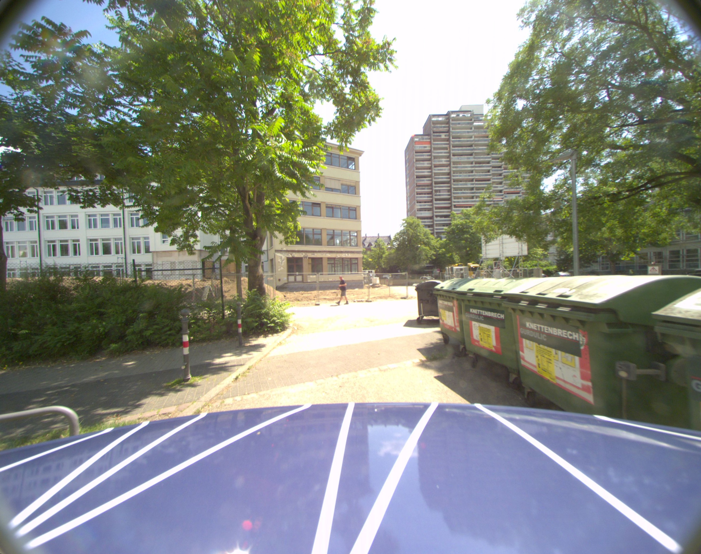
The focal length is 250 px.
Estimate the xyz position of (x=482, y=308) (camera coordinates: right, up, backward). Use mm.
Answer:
(1846, -409, -3489)

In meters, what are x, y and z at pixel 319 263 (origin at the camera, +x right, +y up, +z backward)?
(-4.71, 2.43, -35.62)

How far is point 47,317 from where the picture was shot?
5.09 m

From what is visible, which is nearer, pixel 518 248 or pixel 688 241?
pixel 518 248

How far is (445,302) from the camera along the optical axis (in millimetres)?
4866

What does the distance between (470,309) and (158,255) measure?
43030mm

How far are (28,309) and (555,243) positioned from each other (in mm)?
19998

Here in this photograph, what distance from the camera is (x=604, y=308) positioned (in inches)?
75.0

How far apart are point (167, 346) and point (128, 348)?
0.66 meters

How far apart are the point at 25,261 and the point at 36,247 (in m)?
2.83

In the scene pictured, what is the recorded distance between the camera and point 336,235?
1448 inches

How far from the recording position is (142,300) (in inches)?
243

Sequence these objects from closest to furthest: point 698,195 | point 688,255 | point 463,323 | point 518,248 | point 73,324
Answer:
1. point 463,323
2. point 73,324
3. point 698,195
4. point 518,248
5. point 688,255

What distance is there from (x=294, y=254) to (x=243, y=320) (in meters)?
28.0

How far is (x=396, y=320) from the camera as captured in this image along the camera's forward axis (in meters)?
9.50

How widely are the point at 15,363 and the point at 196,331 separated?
3.00 meters

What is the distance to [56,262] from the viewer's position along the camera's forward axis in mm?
38604

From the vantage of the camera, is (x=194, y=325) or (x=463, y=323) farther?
(x=194, y=325)

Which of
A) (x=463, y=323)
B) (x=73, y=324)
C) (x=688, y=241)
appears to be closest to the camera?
(x=463, y=323)

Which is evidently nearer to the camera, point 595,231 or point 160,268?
point 595,231

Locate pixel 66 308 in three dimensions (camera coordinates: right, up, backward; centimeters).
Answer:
(-650, -64, -559)

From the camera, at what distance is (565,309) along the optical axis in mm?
2167

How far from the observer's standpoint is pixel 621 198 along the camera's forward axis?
32.1 ft
